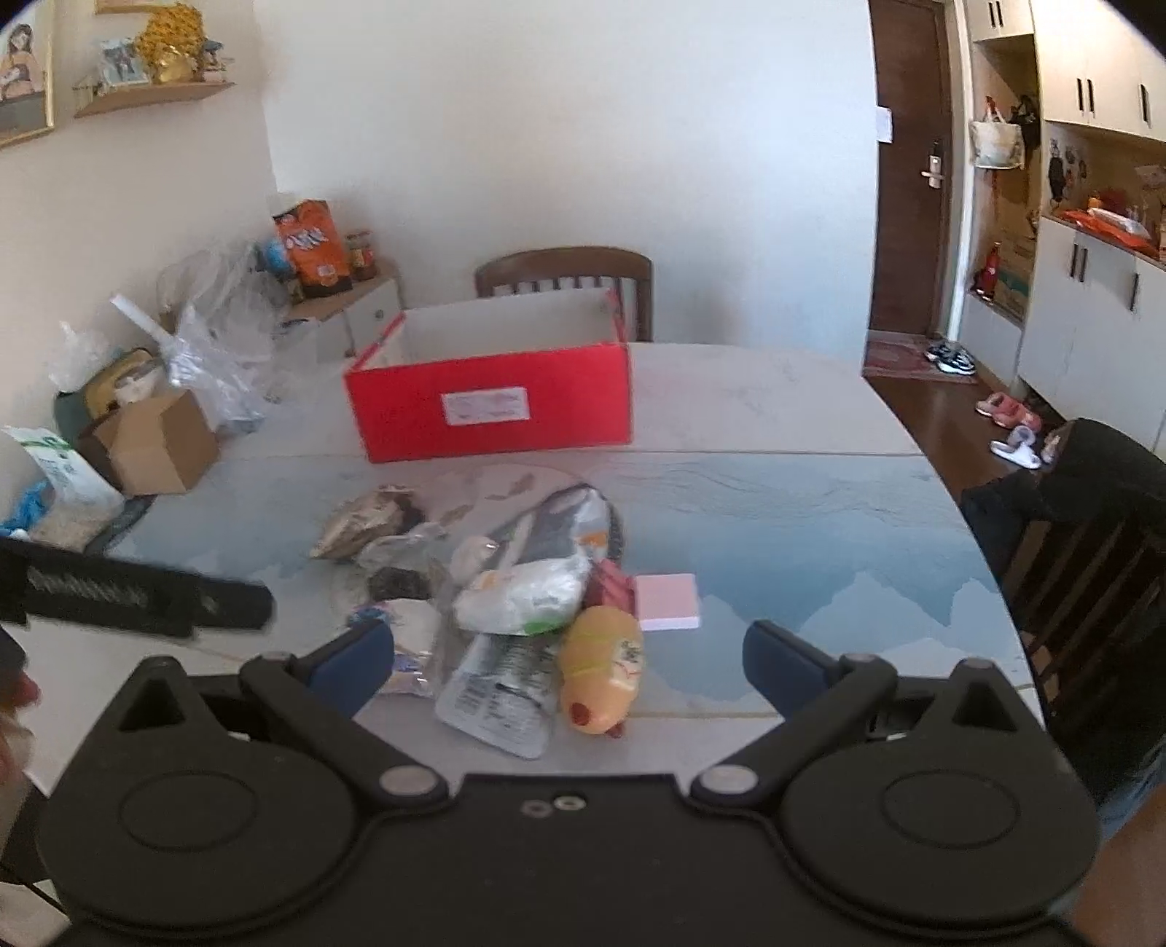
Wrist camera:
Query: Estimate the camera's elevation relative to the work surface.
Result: Around 11.4 inches
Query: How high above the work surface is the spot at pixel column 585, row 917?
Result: Around 9.3 inches
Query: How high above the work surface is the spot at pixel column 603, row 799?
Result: Around 9.0 inches
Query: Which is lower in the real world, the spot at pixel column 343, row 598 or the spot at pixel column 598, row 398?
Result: The spot at pixel column 343, row 598
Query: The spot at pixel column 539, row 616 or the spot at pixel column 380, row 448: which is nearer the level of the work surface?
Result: The spot at pixel column 380, row 448
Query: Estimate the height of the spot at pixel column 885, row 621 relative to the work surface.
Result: Around 0.0 inches
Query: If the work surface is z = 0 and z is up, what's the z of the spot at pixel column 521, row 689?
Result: Around 0.7 inches
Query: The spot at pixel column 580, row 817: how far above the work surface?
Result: Around 9.1 inches
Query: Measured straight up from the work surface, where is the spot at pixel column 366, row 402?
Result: Around 3.0 inches
